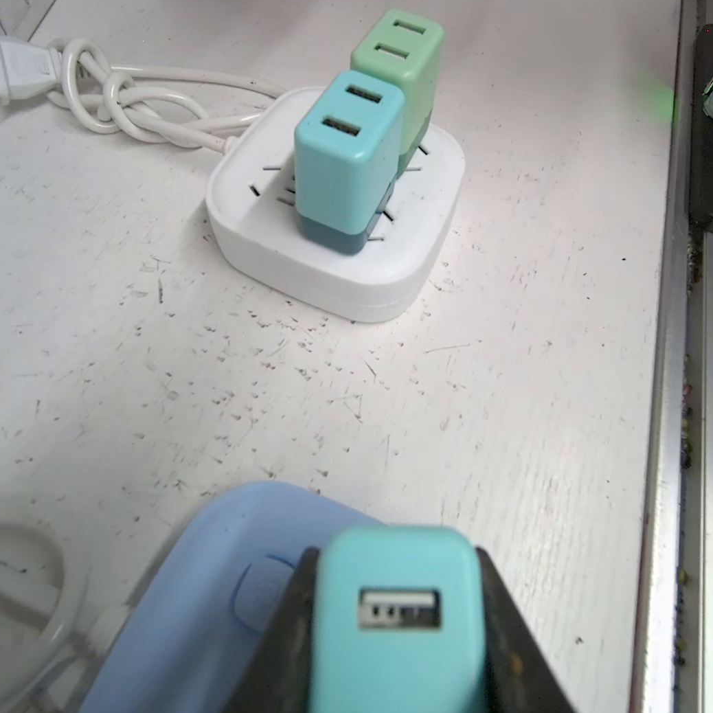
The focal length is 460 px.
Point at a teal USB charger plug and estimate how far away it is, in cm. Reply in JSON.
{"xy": [398, 671], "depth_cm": 6.7}
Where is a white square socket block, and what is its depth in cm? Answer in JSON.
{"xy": [365, 288], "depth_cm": 17.7}
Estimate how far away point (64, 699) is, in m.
0.127
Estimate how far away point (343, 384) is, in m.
0.183
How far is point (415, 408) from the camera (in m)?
0.181
